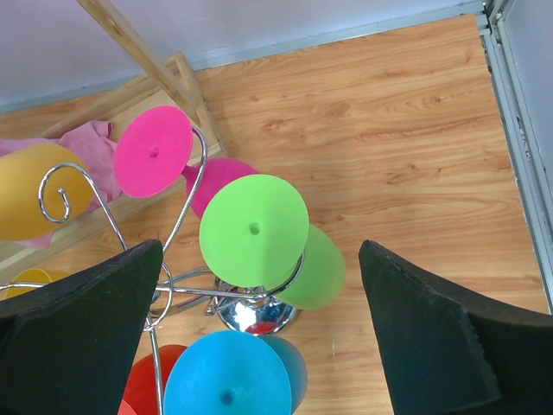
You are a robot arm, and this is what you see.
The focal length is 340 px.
From this vantage point, how far off is pixel (190,142)? -> Depth: 24.2 cm.
From this vantage point, how far off is pixel (299,145)? -> Depth: 59.2 cm.
From this vantage point, how far off is pixel (467,16)? -> Depth: 57.6 cm.
From this vantage point, how far off is pixel (524,124)? -> Depth: 55.3 cm.
From this vantage point, how far off is pixel (409,271)? -> Depth: 10.6 cm.
From this vantage point, how far off is pixel (119,156)? -> Depth: 26.9 cm.
How much is the distance from pixel (524,124) to pixel (275,286)? -> My estimate is 57.2 cm.
How far from the camera would you say pixel (275,286) is? -> Approximately 20.7 cm.
